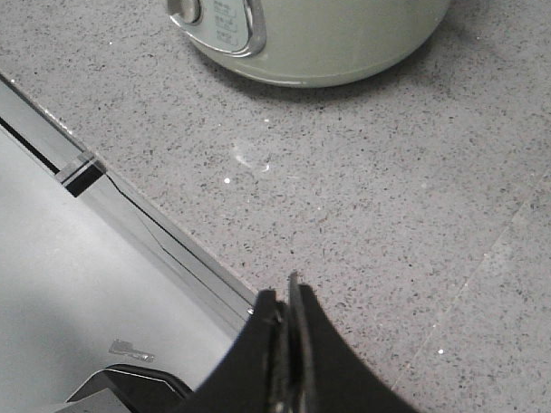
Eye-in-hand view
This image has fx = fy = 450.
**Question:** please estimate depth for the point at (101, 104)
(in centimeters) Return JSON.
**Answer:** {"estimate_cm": 37.4}

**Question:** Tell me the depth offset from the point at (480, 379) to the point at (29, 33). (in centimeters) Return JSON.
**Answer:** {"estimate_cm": 14.1}

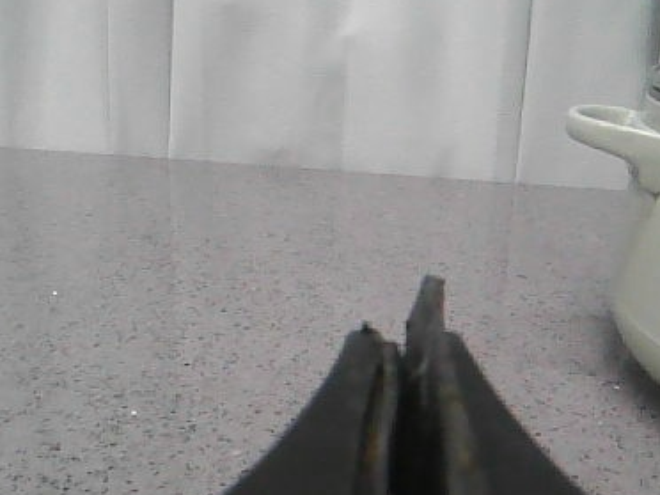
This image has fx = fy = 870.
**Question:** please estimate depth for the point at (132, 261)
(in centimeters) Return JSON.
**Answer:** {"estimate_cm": 54.4}

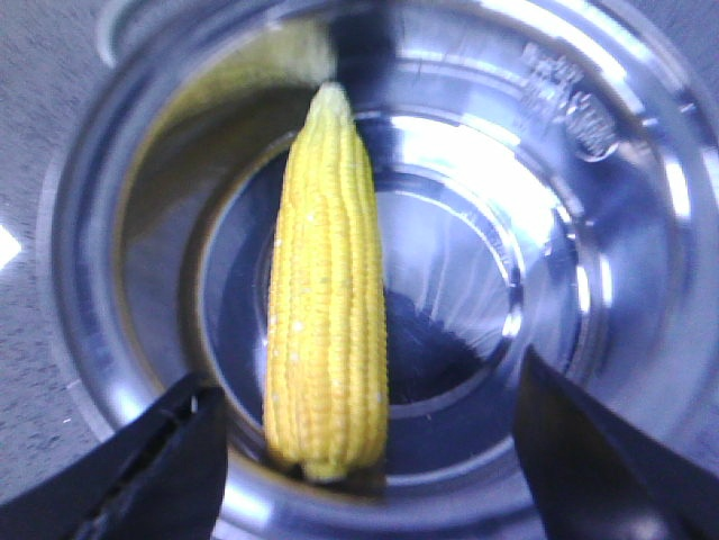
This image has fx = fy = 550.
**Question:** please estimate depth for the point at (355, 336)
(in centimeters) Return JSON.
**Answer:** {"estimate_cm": 21.1}

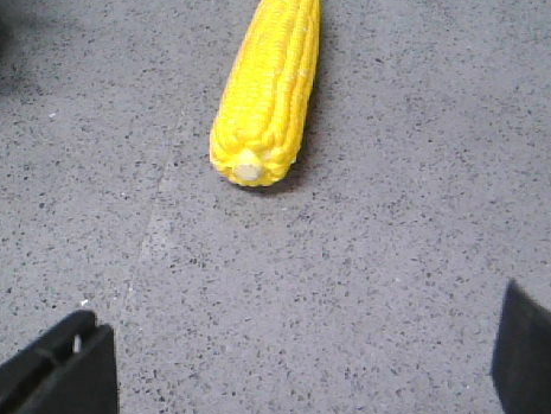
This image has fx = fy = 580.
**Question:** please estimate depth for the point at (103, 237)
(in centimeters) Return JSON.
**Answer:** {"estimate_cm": 31.6}

